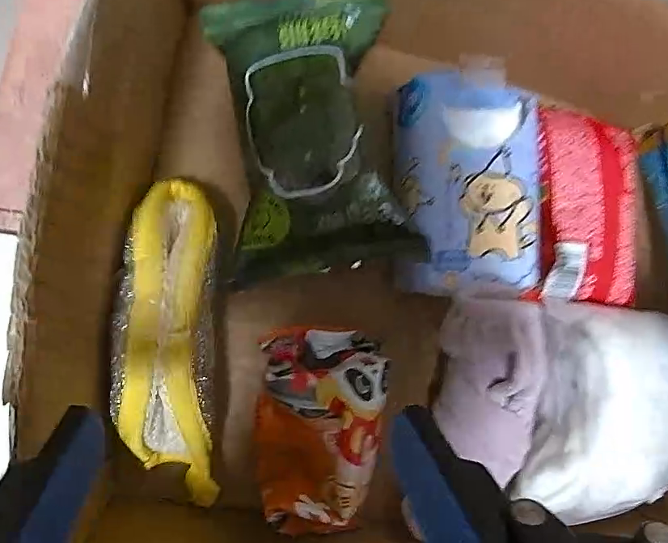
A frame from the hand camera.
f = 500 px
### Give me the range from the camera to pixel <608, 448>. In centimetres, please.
19.5 cm

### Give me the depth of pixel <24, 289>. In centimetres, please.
10.3 cm

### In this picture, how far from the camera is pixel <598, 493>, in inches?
7.8 in

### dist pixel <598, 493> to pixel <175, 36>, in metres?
0.288 m

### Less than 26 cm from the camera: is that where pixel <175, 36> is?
Yes

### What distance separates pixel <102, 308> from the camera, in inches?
6.3 in

